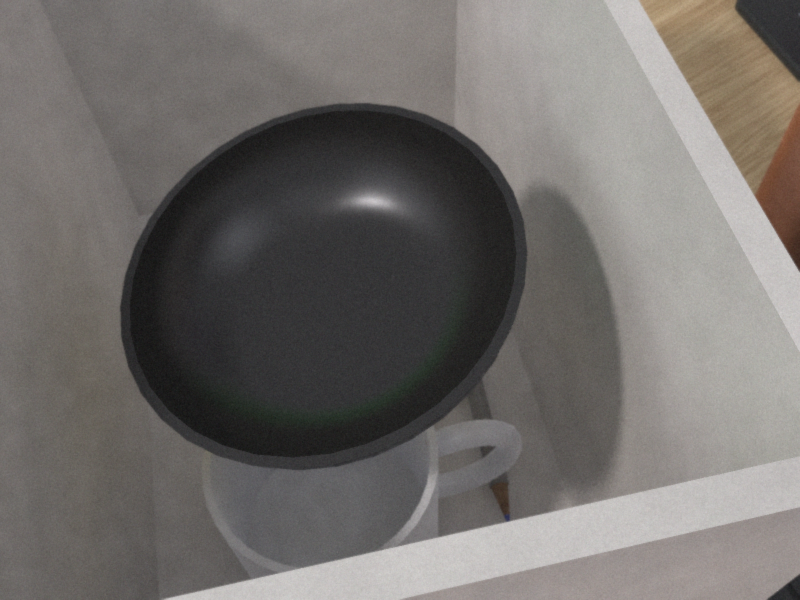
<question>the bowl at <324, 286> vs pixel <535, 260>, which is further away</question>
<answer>pixel <535, 260></answer>
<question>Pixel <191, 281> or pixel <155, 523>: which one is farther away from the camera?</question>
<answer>pixel <155, 523></answer>
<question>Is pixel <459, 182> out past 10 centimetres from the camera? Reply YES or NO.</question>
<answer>YES.</answer>
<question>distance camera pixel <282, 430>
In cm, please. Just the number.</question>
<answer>23.9</answer>
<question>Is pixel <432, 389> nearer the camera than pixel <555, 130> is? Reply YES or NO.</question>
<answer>YES.</answer>
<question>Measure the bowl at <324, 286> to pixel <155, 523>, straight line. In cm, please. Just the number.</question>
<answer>17.2</answer>
